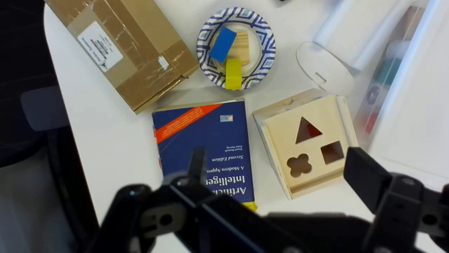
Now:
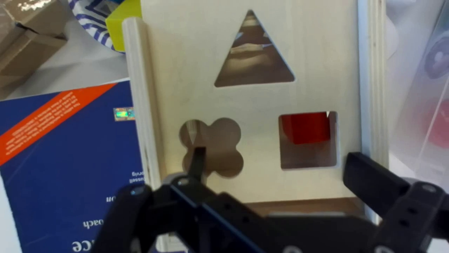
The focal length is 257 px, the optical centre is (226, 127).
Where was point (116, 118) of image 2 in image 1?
[221, 120]
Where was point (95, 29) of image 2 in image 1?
[212, 76]
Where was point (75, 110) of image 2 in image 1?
[200, 116]
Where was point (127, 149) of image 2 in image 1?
[225, 135]
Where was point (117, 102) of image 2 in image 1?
[222, 112]
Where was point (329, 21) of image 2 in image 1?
[328, 95]
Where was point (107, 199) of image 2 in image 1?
[213, 160]
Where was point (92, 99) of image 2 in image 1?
[210, 111]
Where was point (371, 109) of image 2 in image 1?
[340, 126]
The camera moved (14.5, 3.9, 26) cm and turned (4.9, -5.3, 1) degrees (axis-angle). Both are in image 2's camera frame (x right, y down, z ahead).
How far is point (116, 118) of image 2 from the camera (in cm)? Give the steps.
Same point in image 1: (221, 120)
Lens distortion: small
Corrected for the turn = (221, 120) rotated by (-4.9, 5.3, -1) degrees = (245, 142)
Parallax in x = 245 - 116 = 129 px
Pixels from centre = 245 - 226 = 19 px
Depth = (focal length * move right - pixels from centre * move ahead) / parallax = (257 * 14.5 - 19 * 26) / 129 = (3726.5 - 494) / 129 = 3232.5 / 129 = 25.1 cm
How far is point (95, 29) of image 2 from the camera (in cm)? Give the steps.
Same point in image 1: (212, 76)
Lens distortion: small
Corrected for the turn = (212, 76) rotated by (-4.9, 5.3, -1) degrees = (235, 99)
Parallax in x = 235 - 95 = 140 px
Pixels from centre = 235 - 226 = 9 px
Depth = (focal length * move right - pixels from centre * move ahead) / parallax = (257 * 14.5 - 9 * 26) / 140 = (3726.5 - 234) / 140 = 3492.5 / 140 = 24.9 cm
